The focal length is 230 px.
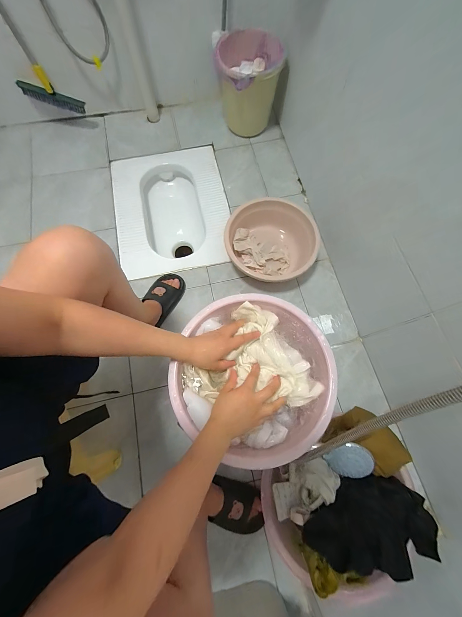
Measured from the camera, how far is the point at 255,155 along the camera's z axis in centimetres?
102.3

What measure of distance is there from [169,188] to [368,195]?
827 millimetres

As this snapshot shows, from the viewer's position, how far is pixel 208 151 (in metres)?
1.049

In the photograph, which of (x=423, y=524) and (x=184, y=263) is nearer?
(x=423, y=524)

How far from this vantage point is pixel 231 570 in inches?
23.01

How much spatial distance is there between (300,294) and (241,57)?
3.178 feet

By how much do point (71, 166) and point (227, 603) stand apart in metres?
1.503

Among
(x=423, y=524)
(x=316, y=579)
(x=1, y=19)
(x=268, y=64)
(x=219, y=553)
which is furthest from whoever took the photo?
(x=268, y=64)

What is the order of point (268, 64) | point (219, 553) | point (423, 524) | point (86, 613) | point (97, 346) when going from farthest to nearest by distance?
point (268, 64) → point (219, 553) → point (423, 524) → point (97, 346) → point (86, 613)

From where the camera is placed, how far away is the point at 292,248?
87.3cm

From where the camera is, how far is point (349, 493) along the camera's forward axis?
0.528 meters

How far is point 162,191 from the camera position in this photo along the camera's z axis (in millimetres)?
1084

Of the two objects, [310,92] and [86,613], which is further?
[310,92]

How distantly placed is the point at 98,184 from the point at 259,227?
684mm

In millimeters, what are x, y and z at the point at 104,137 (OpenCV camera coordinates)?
(-562, -758, 1041)

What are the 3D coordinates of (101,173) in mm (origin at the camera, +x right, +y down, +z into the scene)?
(-537, -558, 972)

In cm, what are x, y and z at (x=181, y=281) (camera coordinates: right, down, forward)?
(-17.1, -9.4, 81.1)

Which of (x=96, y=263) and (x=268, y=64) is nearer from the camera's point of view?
(x=96, y=263)

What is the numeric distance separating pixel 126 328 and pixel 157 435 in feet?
1.592

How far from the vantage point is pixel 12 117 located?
1006 millimetres

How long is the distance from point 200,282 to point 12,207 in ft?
2.854

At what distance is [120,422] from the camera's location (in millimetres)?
697

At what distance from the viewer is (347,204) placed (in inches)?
35.55
